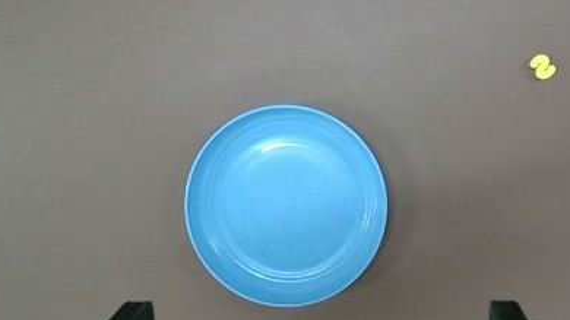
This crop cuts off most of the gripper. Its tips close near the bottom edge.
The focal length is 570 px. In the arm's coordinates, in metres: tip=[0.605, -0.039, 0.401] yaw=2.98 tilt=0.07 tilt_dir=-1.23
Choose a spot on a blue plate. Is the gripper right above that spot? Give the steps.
Blue plate: at (285, 186)
Spot straight below the gripper: (363, 150)
Error right in the image ≈ -0.078 m
Error up in the image ≈ -0.035 m
Image right, in the arm's axes = (cos(yaw), sin(yaw)) = (cos(2.98), sin(2.98)) = (-0.987, 0.161)
Image up, in the arm's axes = (-sin(yaw), cos(yaw)) = (-0.161, -0.987)
Move = error right × image right + error up × image up = -0.078 × (-0.987, 0.161) + (-0.035) × (-0.161, -0.987) = (0.083, 0.022) m
Goal = tip + move = (0.605, -0.039) + (0.083, 0.022) = (0.688, -0.017) m
Distance to move = √(0.083² + 0.022²) = 0.086 m
Lined up (within 0.02 m)? 0.086 ≥ 0.02, so no
